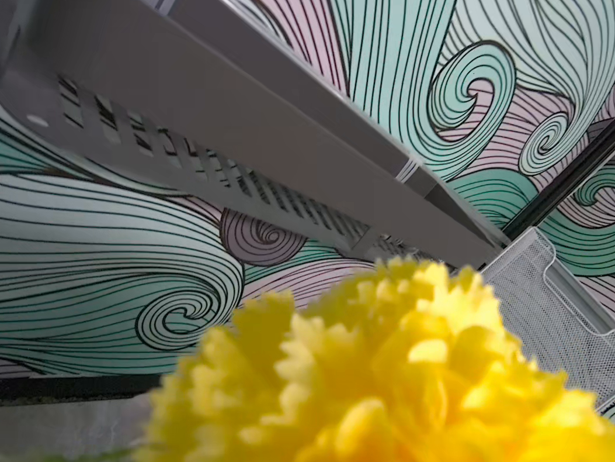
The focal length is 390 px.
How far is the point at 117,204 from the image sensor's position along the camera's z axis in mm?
387

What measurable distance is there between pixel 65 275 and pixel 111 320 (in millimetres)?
79

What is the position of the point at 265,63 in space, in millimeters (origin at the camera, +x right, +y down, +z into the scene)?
(-27, -111, 308)

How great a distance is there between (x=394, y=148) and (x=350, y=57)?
0.093 meters

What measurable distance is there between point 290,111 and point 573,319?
1.856 feet

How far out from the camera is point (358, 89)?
0.402 m

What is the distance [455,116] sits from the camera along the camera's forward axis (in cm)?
47.3

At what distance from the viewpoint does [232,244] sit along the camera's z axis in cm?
47.7

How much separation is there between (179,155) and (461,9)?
329mm

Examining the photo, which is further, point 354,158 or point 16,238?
point 16,238

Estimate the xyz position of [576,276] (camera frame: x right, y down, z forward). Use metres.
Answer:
(0.471, 0.073, 0.622)

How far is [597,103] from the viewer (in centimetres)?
57.2

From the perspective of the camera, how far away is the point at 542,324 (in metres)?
0.565

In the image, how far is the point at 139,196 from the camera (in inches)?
15.41

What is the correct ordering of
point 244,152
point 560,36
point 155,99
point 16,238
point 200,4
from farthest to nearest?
point 560,36
point 16,238
point 200,4
point 244,152
point 155,99

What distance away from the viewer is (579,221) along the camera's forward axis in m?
0.641

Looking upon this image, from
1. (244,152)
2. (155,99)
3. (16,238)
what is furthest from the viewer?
(16,238)

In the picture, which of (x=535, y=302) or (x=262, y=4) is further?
(x=535, y=302)

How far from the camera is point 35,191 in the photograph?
35.2 centimetres

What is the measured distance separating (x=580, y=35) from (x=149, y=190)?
0.521m

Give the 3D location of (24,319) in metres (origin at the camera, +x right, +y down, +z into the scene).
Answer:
(-0.268, 0.083, 0.417)

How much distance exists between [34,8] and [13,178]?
229mm

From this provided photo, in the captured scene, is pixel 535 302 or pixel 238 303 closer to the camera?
pixel 238 303
